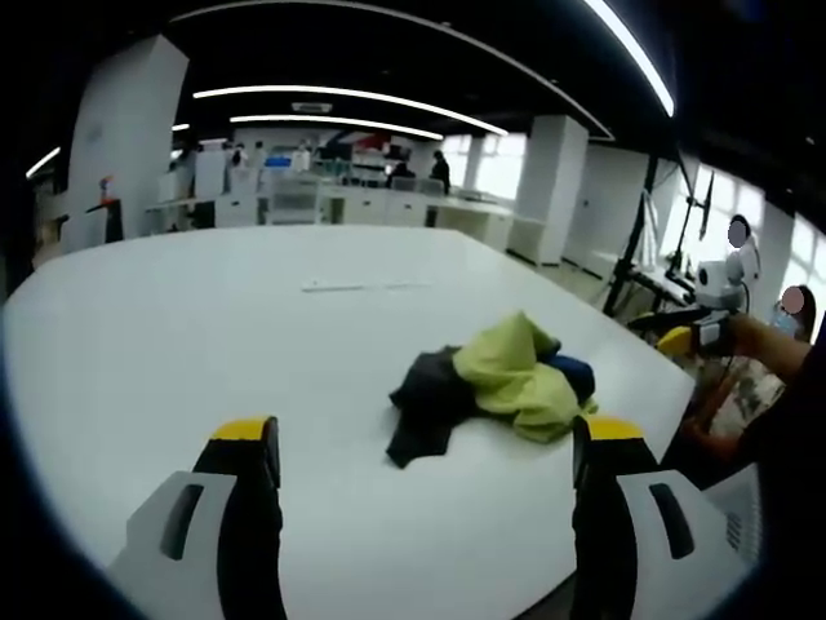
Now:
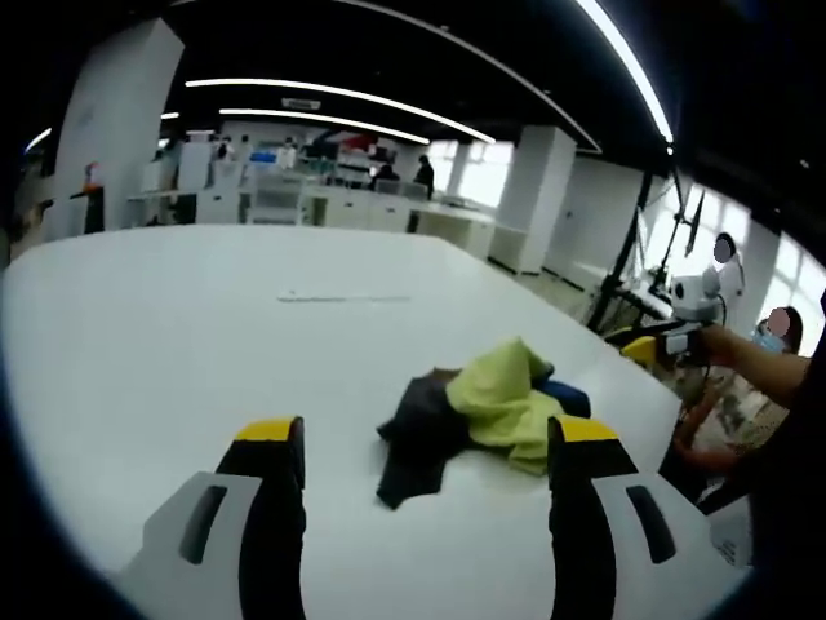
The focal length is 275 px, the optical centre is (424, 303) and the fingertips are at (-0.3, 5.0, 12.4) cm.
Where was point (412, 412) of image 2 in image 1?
[421, 380]
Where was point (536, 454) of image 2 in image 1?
[538, 420]
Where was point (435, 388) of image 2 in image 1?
[443, 359]
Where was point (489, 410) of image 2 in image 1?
[493, 377]
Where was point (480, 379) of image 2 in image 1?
[485, 349]
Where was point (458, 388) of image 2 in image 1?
[465, 358]
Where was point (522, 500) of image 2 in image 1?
[526, 465]
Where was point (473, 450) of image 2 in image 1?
[479, 417]
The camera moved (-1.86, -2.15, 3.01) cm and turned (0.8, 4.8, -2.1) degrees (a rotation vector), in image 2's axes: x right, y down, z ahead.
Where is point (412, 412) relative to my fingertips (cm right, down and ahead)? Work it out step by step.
Match in image 1: (421, 380)
Lens distortion: too large to triangulate
Depth by eye ≈ 23.8 cm
Right of the camera ≈ -1.1 cm
Down from the camera ≈ 10.0 cm
From the fingertips = (right, down, depth) - fingertips = (-1.1, 10.0, 23.8) - (-0.3, 5.0, 12.4) = (-0.8, 5.0, 11.4) cm
Between the fingers? no
